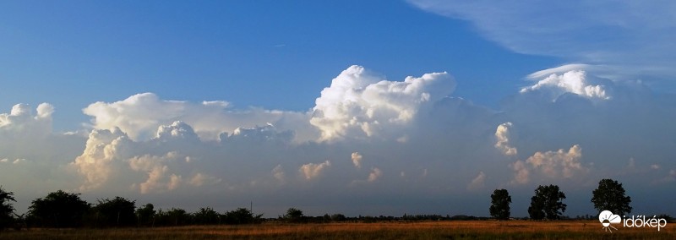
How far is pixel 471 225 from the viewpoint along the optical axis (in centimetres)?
7144

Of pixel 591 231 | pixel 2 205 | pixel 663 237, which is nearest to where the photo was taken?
pixel 663 237

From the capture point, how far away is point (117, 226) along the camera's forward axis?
7500cm

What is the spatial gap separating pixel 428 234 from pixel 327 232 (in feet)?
26.3

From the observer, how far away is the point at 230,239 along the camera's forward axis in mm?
42156

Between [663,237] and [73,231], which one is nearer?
[663,237]

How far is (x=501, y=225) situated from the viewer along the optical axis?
7200 cm

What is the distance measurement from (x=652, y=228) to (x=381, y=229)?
84.2ft

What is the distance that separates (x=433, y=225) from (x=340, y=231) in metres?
25.3

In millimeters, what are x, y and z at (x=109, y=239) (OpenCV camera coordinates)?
(-15981, 8359, 41656)

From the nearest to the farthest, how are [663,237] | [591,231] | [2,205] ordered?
[663,237]
[591,231]
[2,205]

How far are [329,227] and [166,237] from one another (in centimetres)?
2079

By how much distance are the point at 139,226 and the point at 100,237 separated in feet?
105

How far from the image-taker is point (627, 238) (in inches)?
1678

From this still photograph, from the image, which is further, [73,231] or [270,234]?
[73,231]

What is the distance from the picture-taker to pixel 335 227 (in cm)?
5978

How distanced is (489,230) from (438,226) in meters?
9.67

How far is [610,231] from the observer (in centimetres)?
4772

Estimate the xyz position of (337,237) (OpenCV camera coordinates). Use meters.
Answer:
(-0.03, 8.46, 43.06)

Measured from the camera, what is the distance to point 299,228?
185 feet

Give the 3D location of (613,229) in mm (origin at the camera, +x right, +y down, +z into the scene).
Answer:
(23919, 9487, 51656)

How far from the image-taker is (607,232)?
4678cm

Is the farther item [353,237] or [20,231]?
[20,231]
